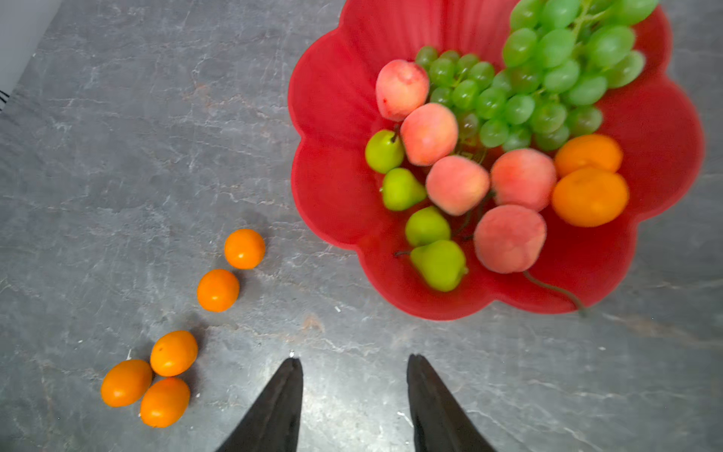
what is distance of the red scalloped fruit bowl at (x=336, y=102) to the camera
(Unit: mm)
211 mm
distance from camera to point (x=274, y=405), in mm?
70 mm
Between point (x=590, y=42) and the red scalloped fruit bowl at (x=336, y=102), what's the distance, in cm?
16.5 cm
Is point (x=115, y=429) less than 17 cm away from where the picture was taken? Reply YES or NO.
NO
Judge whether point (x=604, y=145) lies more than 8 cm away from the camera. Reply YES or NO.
YES
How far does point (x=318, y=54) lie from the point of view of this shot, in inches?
7.8 in
